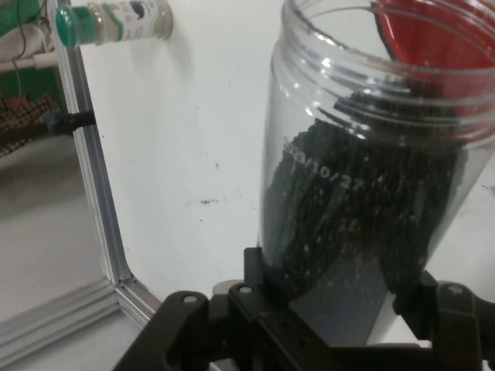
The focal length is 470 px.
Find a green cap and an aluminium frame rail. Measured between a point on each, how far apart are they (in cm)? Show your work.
Green cap: at (77, 26), depth ≈ 41.0 cm
Aluminium frame rail: at (93, 193), depth ≈ 95.6 cm
Difference across the image ≈ 22.6 cm
Depth difference = 95.6 - 41.0 = 54.6 cm
Total distance = √(difference across the image² + depth difference²) = √(22.6² + 54.6²) = 59.1 cm
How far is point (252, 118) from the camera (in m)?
0.416
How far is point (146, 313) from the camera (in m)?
0.944
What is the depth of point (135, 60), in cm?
54.9
